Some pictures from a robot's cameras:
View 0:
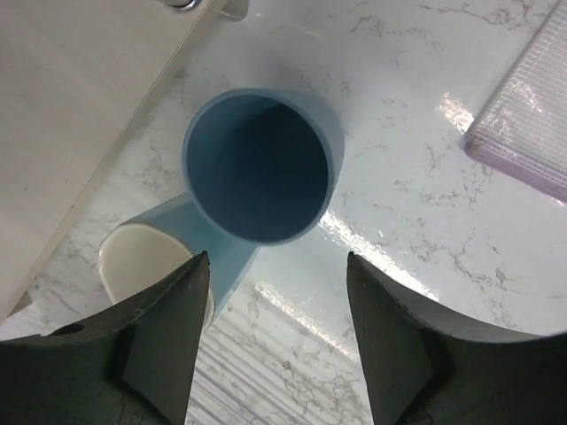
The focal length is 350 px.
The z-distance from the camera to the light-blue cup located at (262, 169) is 9.5 inches.
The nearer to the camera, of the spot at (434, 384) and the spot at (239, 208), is the spot at (434, 384).
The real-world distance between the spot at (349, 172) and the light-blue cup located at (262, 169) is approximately 2.6 inches.
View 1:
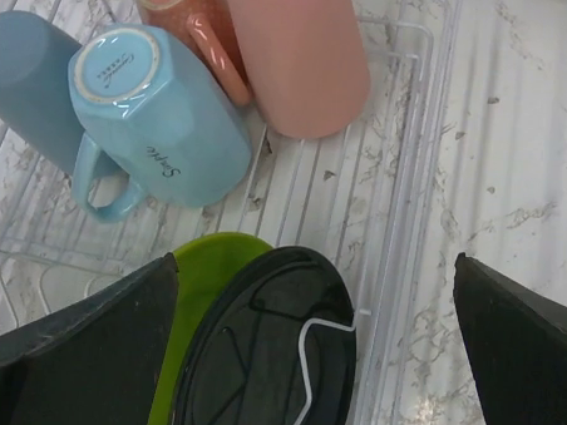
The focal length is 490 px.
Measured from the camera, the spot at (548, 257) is 12.7 inches away.
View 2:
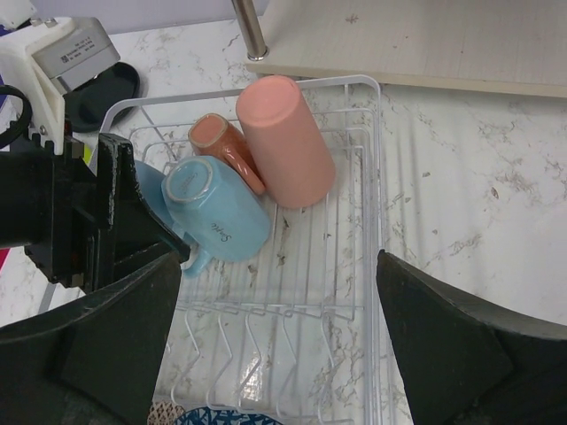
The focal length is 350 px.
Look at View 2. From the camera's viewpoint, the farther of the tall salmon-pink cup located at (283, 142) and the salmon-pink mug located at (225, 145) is the salmon-pink mug.
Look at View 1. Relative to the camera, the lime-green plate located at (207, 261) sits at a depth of 10.0 inches.
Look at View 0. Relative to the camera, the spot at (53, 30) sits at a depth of 8.6 inches.
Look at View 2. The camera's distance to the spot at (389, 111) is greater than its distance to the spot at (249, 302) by 2.7 inches.
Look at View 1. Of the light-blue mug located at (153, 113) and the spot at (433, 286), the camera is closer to the light-blue mug located at (153, 113).
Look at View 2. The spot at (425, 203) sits 15.4 inches from the camera.
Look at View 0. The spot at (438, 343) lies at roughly 2.5 inches from the camera.
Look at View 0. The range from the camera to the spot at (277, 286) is 12.6 inches.
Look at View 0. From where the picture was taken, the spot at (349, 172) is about 10.2 inches away.
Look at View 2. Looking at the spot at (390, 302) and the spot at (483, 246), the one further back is the spot at (483, 246).
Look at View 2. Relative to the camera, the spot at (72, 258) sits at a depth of 8.3 inches.
